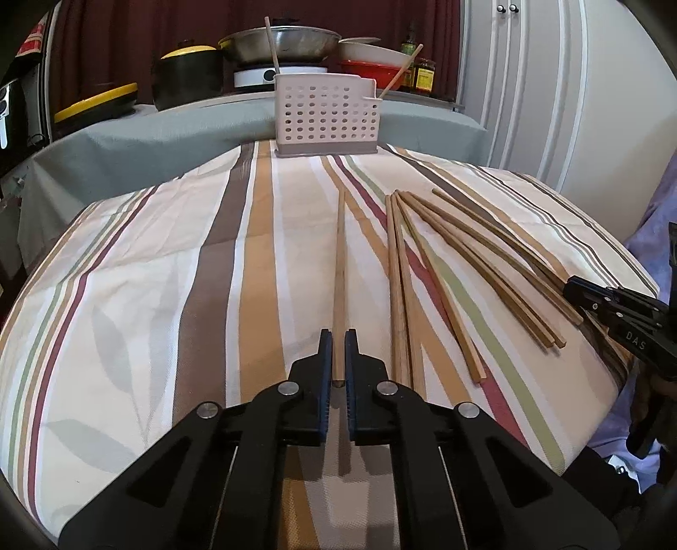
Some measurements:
> Compute the depth of the spot at [360, 488] in camera coordinates. (in inches) Tell me briefly.
3.2 in.
> What's the camera's distance to the spot at [176, 135], in inches? Tell me briefly.
Approximately 16.2 in.
> Need the farther of the spot at [175, 331] and the spot at [313, 396] from the camera. Tell me briefly.
The spot at [175, 331].
> Between the spot at [279, 405] and the spot at [318, 324], which is nearer the lens? Answer in a sentence.
That would be the spot at [279, 405].
> Q: distance between the spot at [318, 324] and the spot at [175, 331], in inches? Answer in a sentence.
I get 3.5 in.
